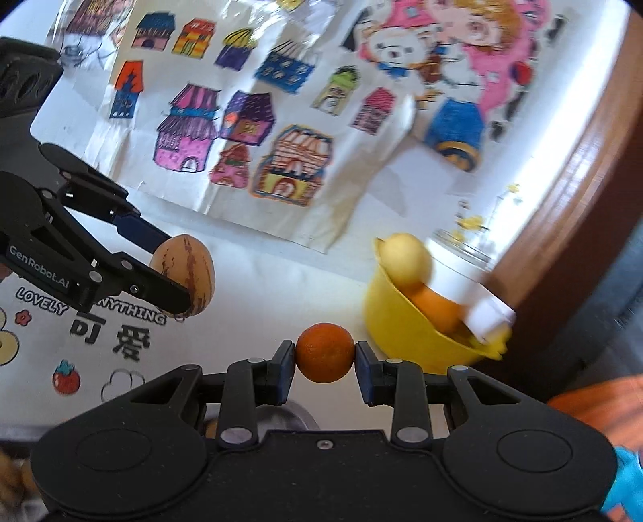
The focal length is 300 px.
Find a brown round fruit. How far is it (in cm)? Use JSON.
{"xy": [324, 350], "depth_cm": 14.2}
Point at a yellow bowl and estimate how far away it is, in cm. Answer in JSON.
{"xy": [396, 325], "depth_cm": 32.9}
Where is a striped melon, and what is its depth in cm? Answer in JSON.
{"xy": [184, 259], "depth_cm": 17.8}
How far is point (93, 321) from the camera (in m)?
0.217
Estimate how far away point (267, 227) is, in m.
0.399
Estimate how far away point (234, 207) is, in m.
0.369
